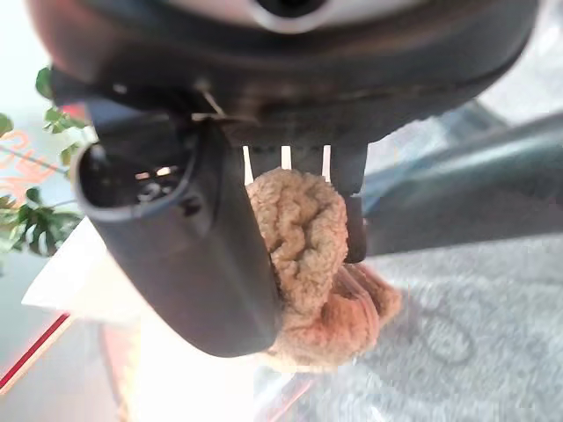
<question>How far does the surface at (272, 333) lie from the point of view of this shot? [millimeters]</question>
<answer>75 mm</answer>
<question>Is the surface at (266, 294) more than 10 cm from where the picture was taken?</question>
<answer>No</answer>
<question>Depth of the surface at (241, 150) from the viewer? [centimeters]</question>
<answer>6.8 cm</answer>
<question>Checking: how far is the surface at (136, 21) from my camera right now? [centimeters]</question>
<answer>4.4 cm</answer>
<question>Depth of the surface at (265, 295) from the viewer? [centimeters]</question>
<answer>6.8 cm</answer>
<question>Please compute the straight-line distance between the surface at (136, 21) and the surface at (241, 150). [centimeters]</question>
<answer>3.2 cm</answer>
